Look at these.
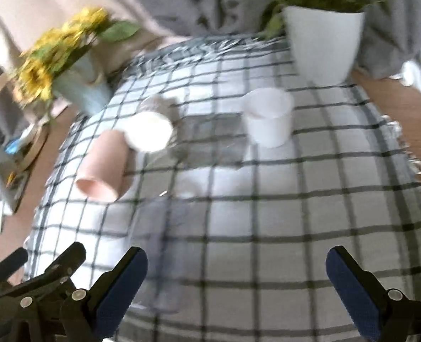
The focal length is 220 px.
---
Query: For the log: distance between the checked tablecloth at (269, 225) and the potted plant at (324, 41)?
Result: My estimate is 30.0 cm.
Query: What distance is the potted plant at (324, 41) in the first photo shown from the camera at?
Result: I'd say 27.2 cm.
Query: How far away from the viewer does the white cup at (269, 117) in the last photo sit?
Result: It's about 25.0 cm away.
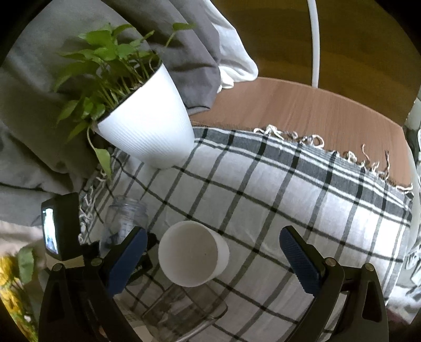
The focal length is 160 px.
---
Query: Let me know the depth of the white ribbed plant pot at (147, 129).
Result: The white ribbed plant pot at (147, 129) sits about 19.4 cm away.
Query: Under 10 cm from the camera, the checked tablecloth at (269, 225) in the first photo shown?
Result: no
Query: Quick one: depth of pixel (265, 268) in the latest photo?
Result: Roughly 17.1 cm.
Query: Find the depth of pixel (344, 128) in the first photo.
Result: 28.4 cm or so.
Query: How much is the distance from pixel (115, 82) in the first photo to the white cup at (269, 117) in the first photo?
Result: 51.5 cm
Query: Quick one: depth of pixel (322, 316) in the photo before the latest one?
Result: About 16.4 cm from the camera.
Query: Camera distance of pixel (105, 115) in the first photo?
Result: It's 50.0 cm away.
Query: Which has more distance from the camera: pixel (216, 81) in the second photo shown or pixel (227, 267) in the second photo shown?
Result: I think pixel (216, 81) in the second photo shown.
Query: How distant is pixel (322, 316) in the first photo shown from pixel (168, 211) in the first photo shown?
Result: Roughly 23.1 cm in a straight line.
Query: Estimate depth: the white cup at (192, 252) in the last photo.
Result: Roughly 14.9 cm.
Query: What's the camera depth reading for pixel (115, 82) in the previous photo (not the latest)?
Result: Maybe 56.7 cm.
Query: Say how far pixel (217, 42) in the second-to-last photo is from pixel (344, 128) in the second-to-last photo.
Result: I get 37.8 cm.
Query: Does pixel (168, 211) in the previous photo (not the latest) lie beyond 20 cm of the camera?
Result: yes
